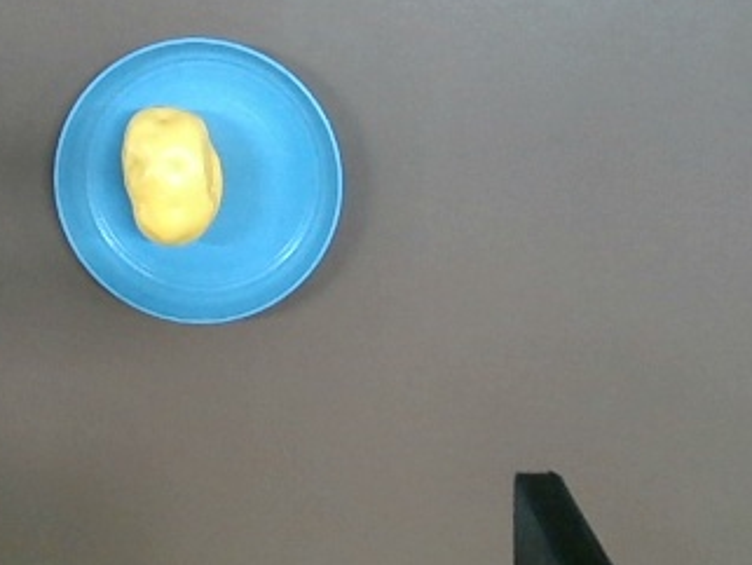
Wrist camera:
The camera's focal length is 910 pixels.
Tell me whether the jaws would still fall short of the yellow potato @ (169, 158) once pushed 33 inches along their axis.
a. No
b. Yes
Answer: a. No
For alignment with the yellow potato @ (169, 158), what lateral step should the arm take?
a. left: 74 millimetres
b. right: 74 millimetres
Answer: a. left: 74 millimetres
